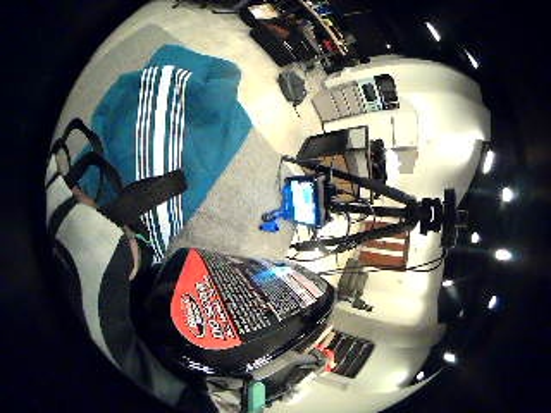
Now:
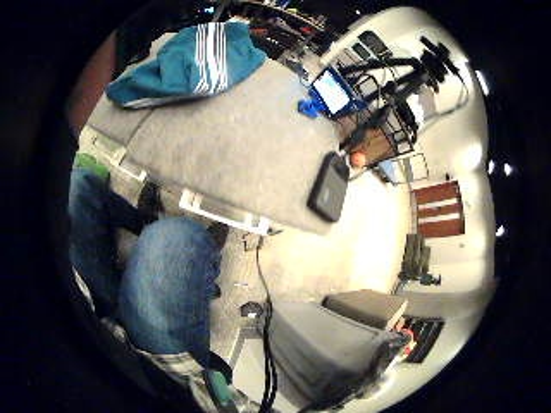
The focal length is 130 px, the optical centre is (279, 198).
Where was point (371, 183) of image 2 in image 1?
hidden
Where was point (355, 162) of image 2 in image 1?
hidden
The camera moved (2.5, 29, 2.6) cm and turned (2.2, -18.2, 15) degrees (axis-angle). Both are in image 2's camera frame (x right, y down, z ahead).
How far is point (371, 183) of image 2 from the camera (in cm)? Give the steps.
Match in image 1: hidden, so can't triangulate
Depth by eye ~ 162.5 cm
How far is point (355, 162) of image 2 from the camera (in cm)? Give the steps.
Match in image 1: hidden, so can't triangulate
Depth by eye ~ 128.9 cm
